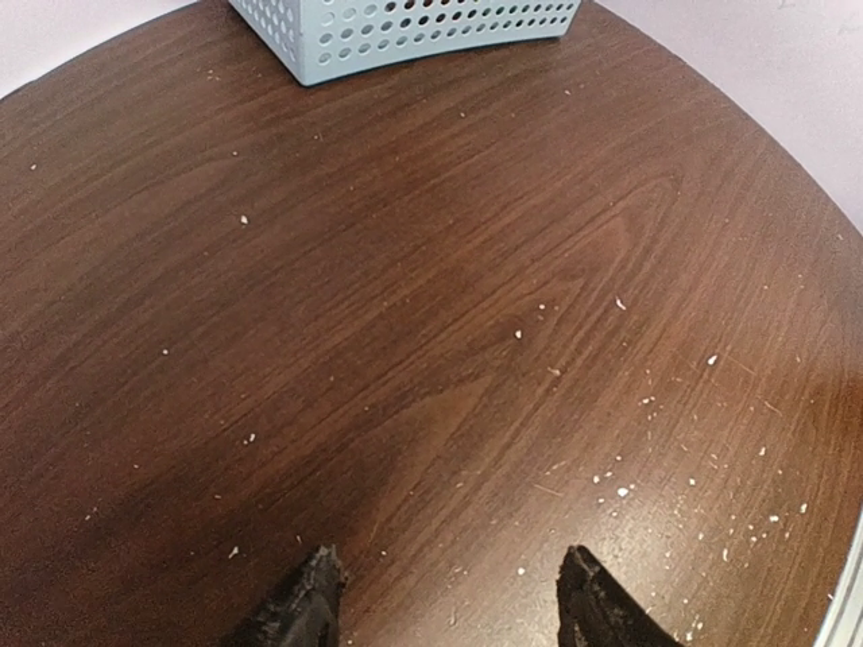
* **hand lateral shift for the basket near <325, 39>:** 7.7 cm to the left.
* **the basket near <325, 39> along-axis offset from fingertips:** 22.9 cm.
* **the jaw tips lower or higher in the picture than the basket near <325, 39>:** Lower.
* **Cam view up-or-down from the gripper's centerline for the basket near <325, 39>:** Up.
